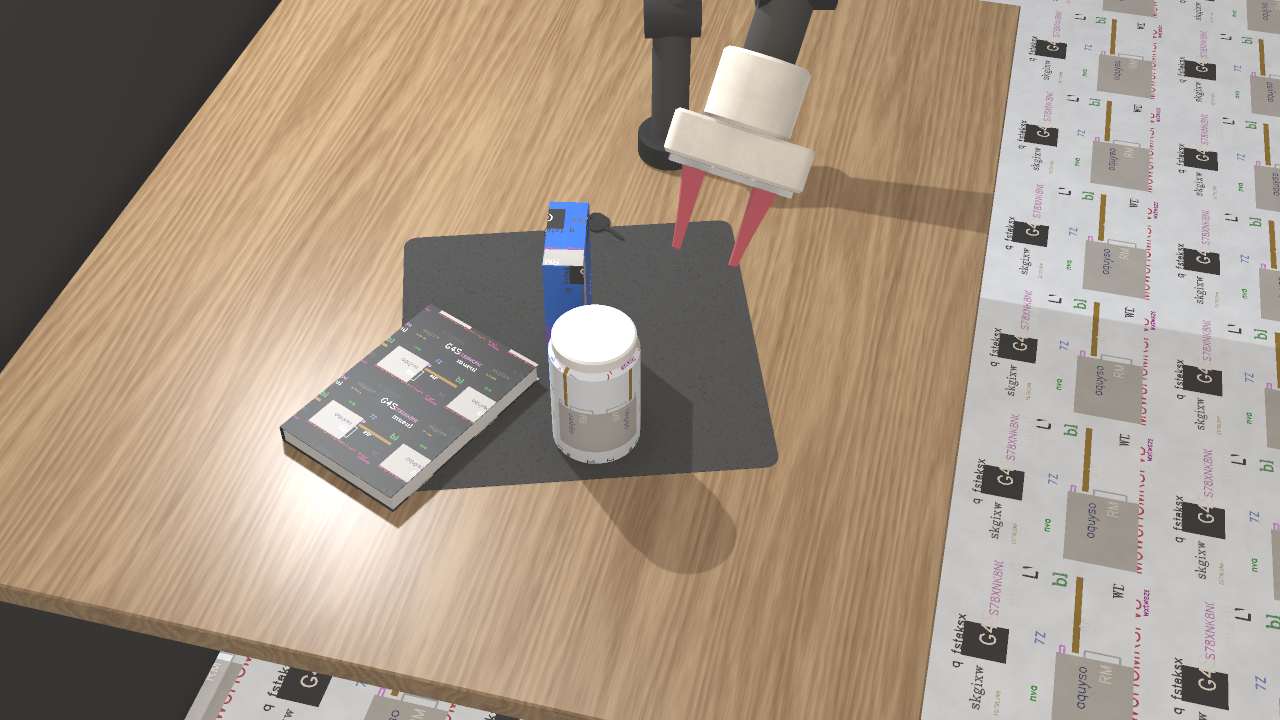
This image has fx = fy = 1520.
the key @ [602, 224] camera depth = 1.74 m.
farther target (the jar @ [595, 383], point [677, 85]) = Point [677, 85].
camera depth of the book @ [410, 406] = 1.52 m.
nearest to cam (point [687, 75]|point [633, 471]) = Point [633, 471].
